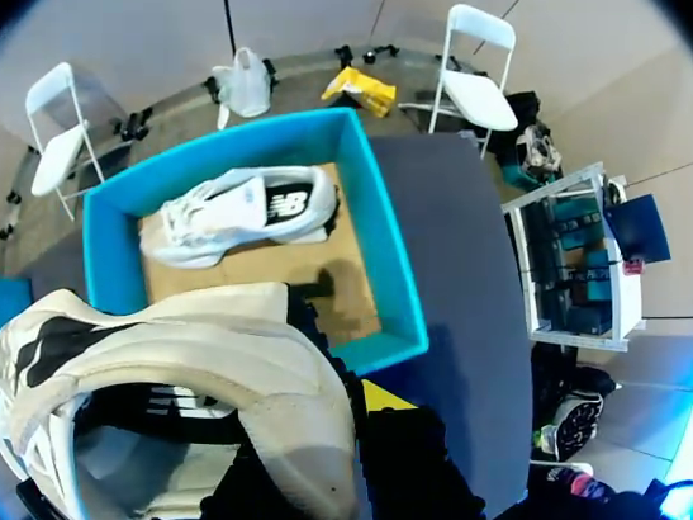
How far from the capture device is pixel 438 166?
46.6 cm

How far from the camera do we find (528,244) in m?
1.225

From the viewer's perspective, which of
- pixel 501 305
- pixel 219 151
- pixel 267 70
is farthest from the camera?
pixel 267 70

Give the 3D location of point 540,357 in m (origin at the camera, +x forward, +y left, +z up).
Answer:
(1.193, -1.152, -0.540)

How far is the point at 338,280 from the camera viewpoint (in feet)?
1.299

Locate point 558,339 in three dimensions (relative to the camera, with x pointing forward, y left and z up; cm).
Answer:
(101.4, -109.9, -37.7)

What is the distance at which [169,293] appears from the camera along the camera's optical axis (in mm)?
346

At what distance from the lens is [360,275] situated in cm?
40.3

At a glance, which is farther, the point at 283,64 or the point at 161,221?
the point at 283,64

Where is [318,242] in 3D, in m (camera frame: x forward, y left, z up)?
(0.399, 0.042, 0.026)

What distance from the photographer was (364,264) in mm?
403

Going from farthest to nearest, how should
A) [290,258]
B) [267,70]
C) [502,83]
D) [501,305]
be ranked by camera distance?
1. [267,70]
2. [502,83]
3. [501,305]
4. [290,258]

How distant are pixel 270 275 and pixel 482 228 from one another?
389mm

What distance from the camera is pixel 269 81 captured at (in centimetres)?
118.1

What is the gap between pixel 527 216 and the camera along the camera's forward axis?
1213 mm

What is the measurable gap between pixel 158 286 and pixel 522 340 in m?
0.684

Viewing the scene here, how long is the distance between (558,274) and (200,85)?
228.3 centimetres

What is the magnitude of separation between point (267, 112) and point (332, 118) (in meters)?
1.211

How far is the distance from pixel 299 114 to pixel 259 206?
11.9 centimetres

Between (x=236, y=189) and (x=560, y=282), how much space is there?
4.687ft

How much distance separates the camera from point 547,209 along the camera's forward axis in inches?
42.02

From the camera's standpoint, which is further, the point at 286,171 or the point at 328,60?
the point at 328,60

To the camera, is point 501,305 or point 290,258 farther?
point 501,305
